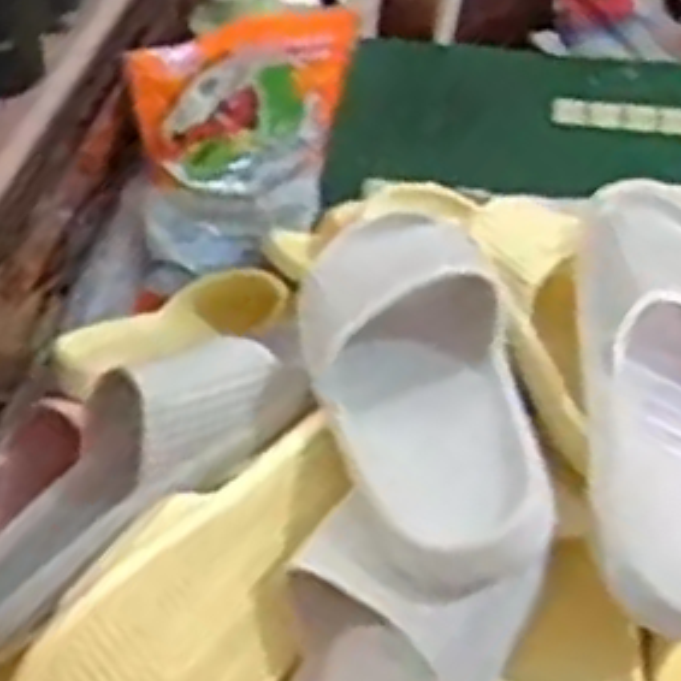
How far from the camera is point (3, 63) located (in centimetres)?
82.5

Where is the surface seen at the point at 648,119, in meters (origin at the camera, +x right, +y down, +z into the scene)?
(0.286, -0.207, 1.298)

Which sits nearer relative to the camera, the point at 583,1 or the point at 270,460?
the point at 270,460

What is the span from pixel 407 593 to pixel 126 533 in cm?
16.3

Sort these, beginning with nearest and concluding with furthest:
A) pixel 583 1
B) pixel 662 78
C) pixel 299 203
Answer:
pixel 299 203 < pixel 662 78 < pixel 583 1

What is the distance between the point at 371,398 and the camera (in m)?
0.753

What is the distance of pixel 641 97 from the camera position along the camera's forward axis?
4.366 feet

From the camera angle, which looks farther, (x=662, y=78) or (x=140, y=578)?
(x=662, y=78)

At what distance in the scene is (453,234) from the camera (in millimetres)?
831

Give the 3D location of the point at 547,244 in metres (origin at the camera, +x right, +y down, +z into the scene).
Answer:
(0.123, -0.058, 0.833)

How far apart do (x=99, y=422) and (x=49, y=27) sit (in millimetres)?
280

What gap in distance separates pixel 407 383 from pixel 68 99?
0.293m

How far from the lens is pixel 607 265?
2.602ft

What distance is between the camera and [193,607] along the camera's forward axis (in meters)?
0.709

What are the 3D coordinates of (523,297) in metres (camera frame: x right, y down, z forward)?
(0.105, -0.025, 0.807)

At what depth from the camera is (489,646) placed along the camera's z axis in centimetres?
65.6

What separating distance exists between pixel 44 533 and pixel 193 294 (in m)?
0.266

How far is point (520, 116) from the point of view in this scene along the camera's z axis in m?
1.332

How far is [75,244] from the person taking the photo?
3.301 feet

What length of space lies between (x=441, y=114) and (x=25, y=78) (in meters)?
0.576

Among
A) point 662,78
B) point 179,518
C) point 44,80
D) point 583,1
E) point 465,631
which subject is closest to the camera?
point 465,631

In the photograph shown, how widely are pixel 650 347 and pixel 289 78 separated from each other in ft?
1.218

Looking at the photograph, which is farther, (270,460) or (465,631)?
(270,460)
